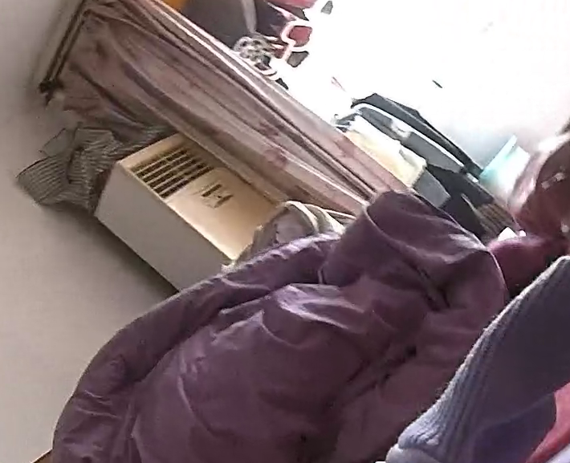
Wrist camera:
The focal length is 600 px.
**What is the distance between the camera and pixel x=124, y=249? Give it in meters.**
Roughly 2.39 meters

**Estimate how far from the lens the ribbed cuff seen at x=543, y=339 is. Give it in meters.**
Roughly 0.10 meters

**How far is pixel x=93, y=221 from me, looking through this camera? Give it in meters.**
Roughly 2.42 meters

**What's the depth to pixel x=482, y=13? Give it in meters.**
Roughly 3.17 meters

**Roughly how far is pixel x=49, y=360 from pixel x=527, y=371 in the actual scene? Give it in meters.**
Roughly 1.97 meters

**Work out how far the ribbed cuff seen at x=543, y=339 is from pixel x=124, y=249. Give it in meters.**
Roughly 2.39 meters

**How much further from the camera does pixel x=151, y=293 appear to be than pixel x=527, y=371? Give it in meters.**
Roughly 2.19 meters

